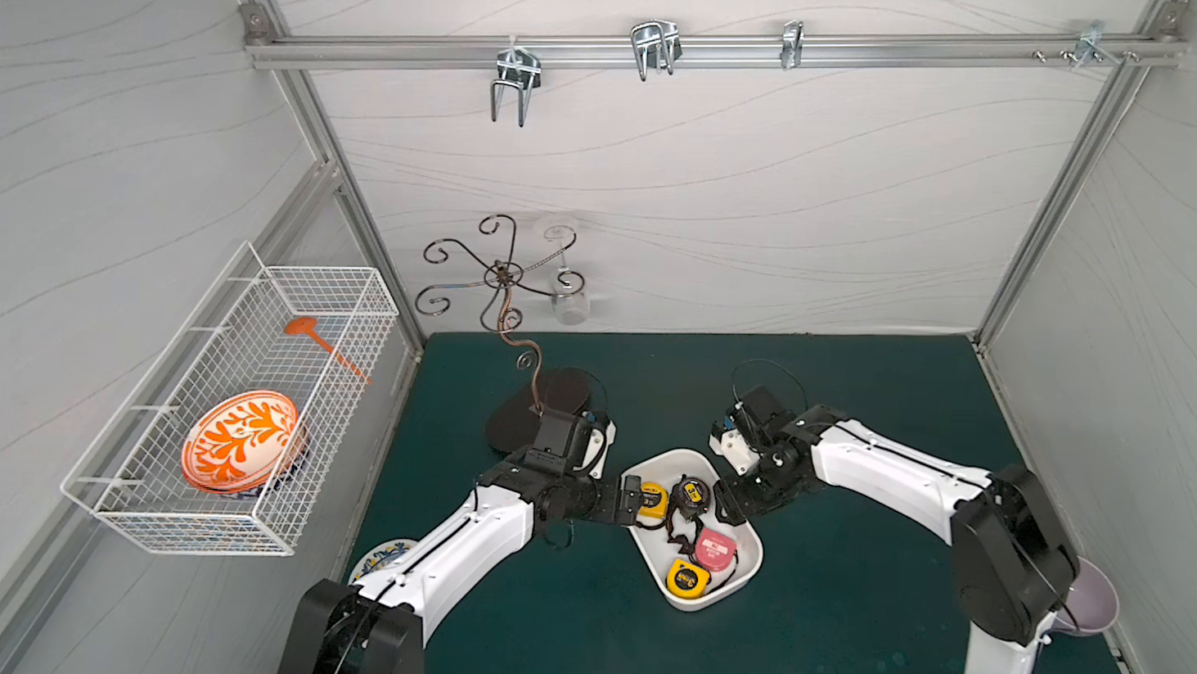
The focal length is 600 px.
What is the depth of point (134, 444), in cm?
58.2
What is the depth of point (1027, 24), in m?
0.828
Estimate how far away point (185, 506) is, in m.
0.629
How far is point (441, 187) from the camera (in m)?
0.995
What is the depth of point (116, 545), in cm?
56.8
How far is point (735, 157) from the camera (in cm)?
97.1
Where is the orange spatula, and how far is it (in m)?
(305, 327), 0.795 m
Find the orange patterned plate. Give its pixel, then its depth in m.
(236, 445), 0.645 m
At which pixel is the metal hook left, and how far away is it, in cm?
(519, 67), 79.6 cm
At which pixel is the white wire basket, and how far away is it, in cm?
(234, 436), 64.6 cm
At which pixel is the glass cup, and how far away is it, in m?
(570, 305), 1.027 m
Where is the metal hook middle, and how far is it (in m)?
(657, 45), 0.782 m
